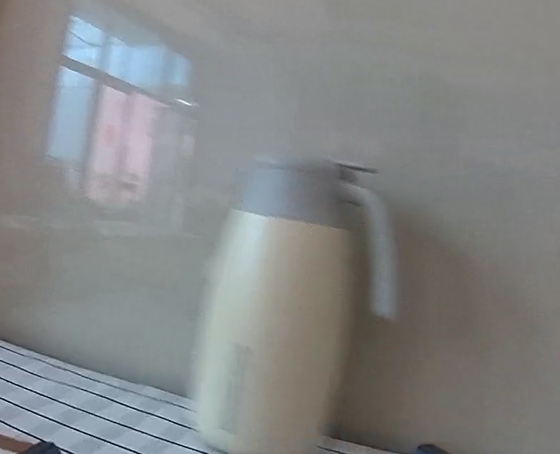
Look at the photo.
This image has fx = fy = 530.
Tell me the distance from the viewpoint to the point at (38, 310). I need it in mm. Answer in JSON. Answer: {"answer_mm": 665}
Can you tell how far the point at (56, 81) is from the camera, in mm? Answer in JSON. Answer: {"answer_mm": 677}
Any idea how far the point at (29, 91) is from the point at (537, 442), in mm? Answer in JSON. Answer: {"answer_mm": 786}
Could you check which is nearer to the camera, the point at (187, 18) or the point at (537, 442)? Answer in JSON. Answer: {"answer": "point at (537, 442)"}
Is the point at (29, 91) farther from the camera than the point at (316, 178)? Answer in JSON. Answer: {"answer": true}
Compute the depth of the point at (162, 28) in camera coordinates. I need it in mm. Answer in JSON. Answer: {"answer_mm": 635}
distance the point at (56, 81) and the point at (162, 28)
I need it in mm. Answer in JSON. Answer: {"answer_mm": 169}
